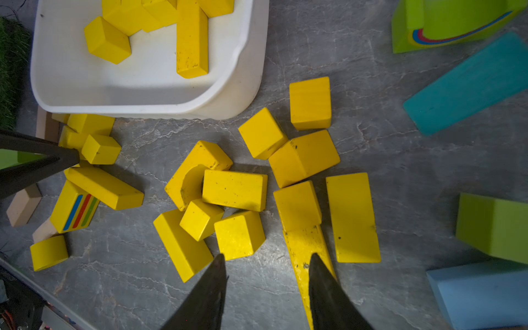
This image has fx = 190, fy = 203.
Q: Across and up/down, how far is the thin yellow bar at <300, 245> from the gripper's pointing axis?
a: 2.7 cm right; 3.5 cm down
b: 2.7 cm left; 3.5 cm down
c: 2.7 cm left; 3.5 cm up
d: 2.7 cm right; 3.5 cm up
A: a: 2.7 cm right; 3.5 cm down
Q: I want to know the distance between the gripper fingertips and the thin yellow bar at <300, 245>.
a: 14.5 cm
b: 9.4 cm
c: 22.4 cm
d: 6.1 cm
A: d: 6.1 cm
